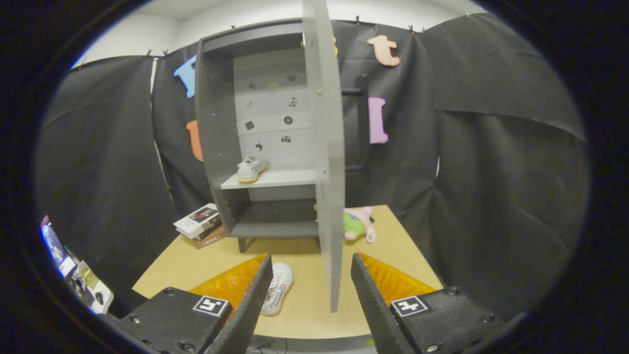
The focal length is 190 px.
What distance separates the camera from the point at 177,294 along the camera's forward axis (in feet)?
0.188

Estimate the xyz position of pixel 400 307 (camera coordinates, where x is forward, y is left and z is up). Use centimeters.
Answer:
(5.8, -3.9, -6.5)

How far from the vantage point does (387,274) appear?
0.327 ft

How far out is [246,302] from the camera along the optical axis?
71 mm

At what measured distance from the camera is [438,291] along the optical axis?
0.209ft

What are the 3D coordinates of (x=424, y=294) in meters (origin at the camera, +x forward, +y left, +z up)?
(0.064, -0.055, -0.064)

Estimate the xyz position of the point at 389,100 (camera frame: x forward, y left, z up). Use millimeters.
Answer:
(457, -206, 242)

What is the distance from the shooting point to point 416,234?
0.581m

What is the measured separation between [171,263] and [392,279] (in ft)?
1.445

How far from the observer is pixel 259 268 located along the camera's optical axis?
0.368 ft

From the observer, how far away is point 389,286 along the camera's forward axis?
0.087 meters

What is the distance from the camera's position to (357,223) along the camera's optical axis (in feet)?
1.224

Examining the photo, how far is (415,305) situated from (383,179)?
512 mm

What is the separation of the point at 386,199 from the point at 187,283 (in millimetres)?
582

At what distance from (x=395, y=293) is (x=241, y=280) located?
9.1 cm

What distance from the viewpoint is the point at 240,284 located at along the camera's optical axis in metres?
0.088
